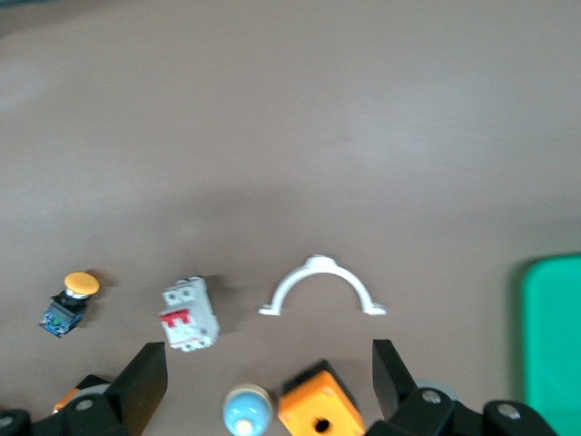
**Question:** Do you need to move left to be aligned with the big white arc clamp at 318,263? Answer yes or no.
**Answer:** No

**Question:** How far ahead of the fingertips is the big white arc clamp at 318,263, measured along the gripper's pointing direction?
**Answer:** Close to 27.2 centimeters.

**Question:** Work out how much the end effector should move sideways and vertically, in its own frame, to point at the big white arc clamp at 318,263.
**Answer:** Move the gripper 4.5 centimeters right and 2.7 centimeters down.

